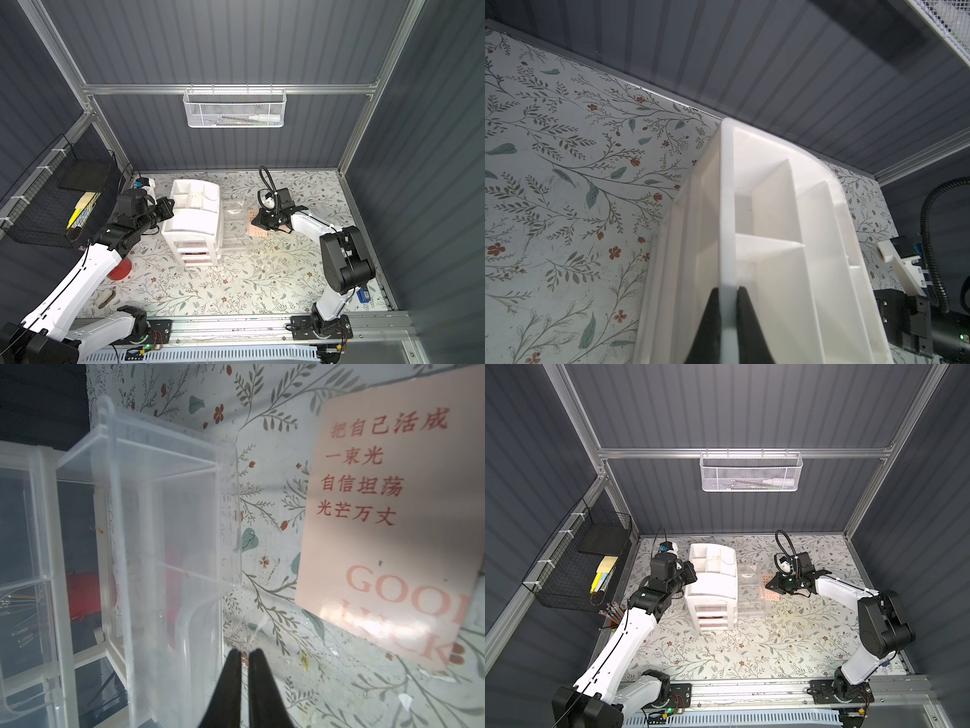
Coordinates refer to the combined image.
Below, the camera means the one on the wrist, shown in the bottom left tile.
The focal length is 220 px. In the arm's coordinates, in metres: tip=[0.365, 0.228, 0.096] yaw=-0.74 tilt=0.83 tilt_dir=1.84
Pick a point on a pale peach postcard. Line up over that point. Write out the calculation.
Pale peach postcard: pixel (399, 523)
Where the gripper would land: (328, 608)
Error right in the picture: about 0.041 m
Error up in the picture: about 0.058 m
Picture right, in the arm's axes = (cos(yaw), sin(yaw)) = (cos(-0.74), sin(-0.74)) = (0.738, -0.674)
Picture up, in the arm's axes = (-sin(yaw), cos(yaw)) = (0.674, 0.738)
Move = error right * picture right + error up * picture up = 0.041 * (0.738, -0.674) + 0.058 * (0.674, 0.738) = (0.069, 0.015) m
Goal = tip + move = (0.365, 0.228) + (0.069, 0.015) = (0.434, 0.243) m
Distance to move = sqrt(0.069^2 + 0.015^2) = 0.071 m
Lined up already (within 0.02 m)? 0.071 >= 0.02, so no
